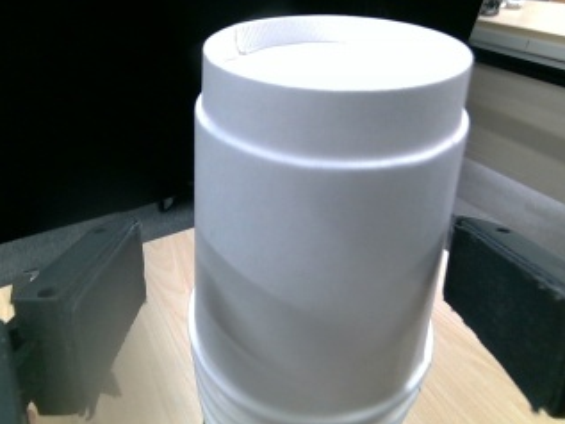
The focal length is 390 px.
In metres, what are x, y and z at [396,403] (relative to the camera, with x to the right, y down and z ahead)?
(0.035, 0.059, 0.121)

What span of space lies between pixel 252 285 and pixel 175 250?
0.46m

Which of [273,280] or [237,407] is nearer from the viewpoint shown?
[273,280]

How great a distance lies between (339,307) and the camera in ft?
0.32

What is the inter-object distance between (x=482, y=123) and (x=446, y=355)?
132.2cm

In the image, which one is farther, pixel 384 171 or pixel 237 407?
pixel 237 407

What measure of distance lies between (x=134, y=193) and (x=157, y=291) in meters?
0.92

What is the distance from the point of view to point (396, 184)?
8.5 cm

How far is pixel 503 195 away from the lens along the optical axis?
5.963 feet

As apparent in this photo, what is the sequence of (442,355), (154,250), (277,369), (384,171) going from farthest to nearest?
(154,250)
(442,355)
(277,369)
(384,171)

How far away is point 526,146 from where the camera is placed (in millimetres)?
1390

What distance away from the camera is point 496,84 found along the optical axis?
1426 mm

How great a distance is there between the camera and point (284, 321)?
0.10m

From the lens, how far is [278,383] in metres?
0.11

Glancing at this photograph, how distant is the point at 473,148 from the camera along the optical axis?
156.3 centimetres

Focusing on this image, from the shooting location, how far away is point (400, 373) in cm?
11.7

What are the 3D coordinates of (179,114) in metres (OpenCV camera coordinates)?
(-0.319, -0.300, 1.175)

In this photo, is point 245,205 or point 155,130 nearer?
point 245,205

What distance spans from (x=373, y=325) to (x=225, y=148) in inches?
2.30

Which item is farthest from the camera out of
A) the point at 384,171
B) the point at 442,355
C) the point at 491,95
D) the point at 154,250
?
the point at 491,95

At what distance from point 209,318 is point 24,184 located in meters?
1.28

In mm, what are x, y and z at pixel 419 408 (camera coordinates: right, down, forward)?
(128, 185, 369)
